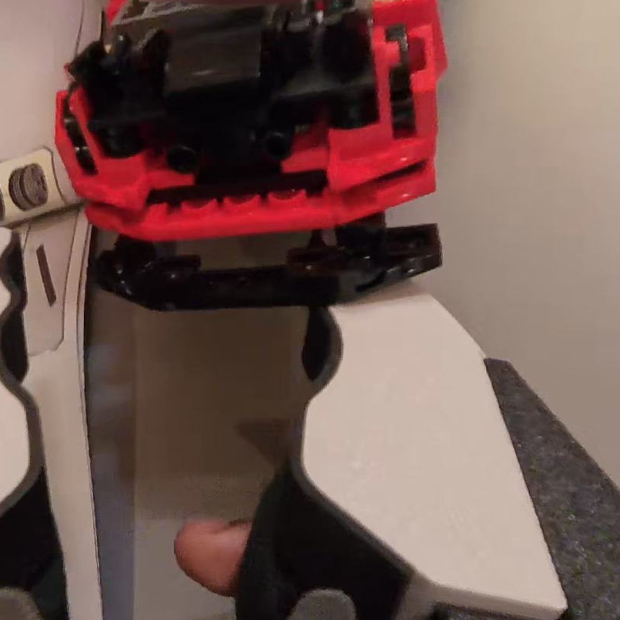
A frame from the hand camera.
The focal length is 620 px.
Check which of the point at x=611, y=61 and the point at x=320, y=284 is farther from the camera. the point at x=611, y=61
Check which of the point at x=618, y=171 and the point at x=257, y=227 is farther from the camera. the point at x=618, y=171
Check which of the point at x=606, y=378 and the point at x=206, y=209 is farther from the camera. the point at x=606, y=378
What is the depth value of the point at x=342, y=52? ~9.4 cm
